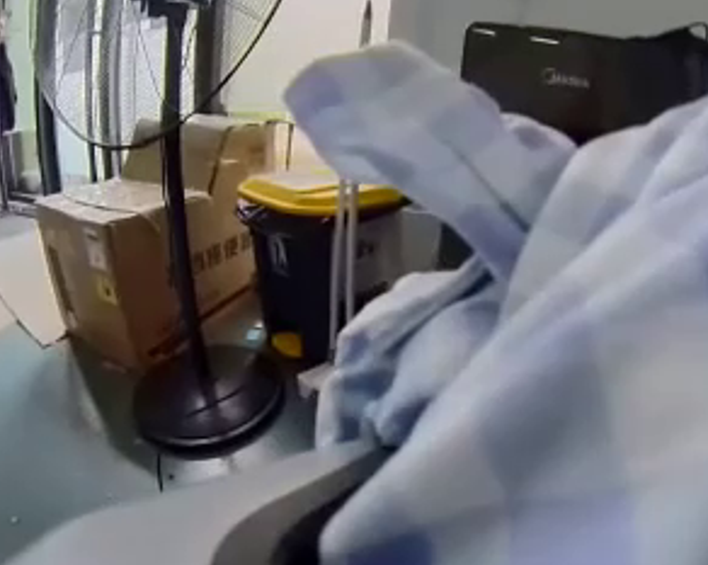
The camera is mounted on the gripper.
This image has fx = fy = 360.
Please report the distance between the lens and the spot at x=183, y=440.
83.0 cm

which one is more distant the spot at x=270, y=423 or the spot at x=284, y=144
The spot at x=284, y=144

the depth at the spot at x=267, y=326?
120.6 cm

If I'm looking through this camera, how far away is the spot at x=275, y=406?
96.1 cm

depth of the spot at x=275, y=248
102.3 cm

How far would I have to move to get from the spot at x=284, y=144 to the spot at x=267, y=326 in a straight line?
67.4 cm

